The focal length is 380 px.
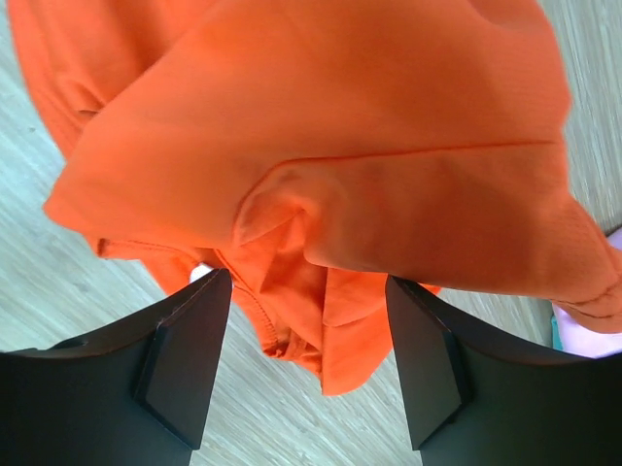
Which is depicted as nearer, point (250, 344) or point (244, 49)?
point (244, 49)

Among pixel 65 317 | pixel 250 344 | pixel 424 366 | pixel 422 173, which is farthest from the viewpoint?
pixel 250 344

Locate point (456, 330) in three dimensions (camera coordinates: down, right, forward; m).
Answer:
(0.023, 0.033, 0.087)

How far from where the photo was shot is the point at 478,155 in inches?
4.54

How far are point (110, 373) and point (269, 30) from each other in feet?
0.38

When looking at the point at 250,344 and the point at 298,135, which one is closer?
the point at 298,135

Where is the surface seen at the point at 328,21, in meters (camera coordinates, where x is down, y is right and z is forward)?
(-0.067, 0.005, 0.120)

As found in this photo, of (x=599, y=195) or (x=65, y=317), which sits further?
(x=599, y=195)

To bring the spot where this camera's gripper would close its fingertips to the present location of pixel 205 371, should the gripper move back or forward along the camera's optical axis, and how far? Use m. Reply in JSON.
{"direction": "back", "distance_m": 0.031}

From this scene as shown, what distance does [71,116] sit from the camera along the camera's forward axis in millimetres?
180

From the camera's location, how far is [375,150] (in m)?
0.13

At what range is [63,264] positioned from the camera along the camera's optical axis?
0.23 meters

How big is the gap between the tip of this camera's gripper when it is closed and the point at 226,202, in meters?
0.05

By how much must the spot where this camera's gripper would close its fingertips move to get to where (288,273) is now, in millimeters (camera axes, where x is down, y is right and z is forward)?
(8, -13, 91)

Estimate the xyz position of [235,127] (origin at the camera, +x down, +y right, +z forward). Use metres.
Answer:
(-0.039, -0.029, 0.141)

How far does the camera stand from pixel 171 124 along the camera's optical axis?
14.7 centimetres

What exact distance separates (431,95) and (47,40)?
15.1 centimetres

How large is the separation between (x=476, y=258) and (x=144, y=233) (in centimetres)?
15.4

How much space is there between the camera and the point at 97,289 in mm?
236

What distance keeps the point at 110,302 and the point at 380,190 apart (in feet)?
0.64

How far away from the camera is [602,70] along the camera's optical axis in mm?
256

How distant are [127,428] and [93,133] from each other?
12.9 cm

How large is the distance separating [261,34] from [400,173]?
0.223ft

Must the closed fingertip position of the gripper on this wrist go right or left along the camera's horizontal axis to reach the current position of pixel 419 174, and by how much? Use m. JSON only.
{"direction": "right", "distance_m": 0.038}

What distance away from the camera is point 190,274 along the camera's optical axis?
235 millimetres

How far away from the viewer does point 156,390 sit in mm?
82

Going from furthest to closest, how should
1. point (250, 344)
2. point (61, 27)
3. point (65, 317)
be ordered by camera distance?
1. point (250, 344)
2. point (65, 317)
3. point (61, 27)
